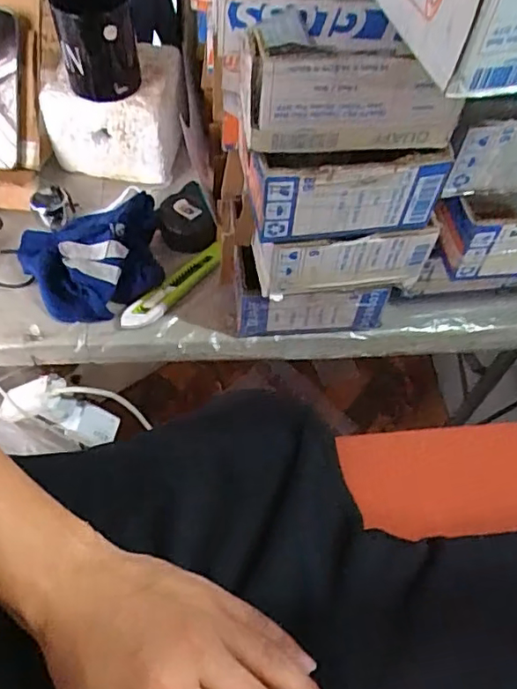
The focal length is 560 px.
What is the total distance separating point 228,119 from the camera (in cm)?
50.3

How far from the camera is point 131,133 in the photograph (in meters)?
0.688

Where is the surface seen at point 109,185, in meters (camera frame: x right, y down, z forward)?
(-0.199, -0.213, 0.756)

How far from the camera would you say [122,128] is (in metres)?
0.682

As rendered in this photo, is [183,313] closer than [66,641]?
No

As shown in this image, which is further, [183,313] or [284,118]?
[183,313]

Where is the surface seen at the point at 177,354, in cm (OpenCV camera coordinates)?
(-9.0, 1.1, 62.6)

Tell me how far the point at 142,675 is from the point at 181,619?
30 mm

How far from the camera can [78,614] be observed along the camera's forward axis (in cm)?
28.4

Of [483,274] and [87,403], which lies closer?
[483,274]

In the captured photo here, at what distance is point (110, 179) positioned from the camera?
0.748 metres

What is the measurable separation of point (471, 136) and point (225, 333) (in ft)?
1.011

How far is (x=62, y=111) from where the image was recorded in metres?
0.669

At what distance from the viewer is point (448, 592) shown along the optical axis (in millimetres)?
330

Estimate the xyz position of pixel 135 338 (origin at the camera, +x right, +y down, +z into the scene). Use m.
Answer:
(-0.133, -0.006, 0.608)

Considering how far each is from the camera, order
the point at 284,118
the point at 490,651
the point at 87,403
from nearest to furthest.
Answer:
the point at 490,651, the point at 284,118, the point at 87,403

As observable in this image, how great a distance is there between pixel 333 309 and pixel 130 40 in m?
0.452

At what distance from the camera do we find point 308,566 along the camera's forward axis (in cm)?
34.4

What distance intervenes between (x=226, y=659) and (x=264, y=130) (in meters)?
0.331

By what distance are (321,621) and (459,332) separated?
412mm

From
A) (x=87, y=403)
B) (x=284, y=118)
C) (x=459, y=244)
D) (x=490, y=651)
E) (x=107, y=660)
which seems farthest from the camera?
(x=87, y=403)

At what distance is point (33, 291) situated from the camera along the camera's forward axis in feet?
2.095

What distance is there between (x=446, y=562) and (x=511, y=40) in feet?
0.991
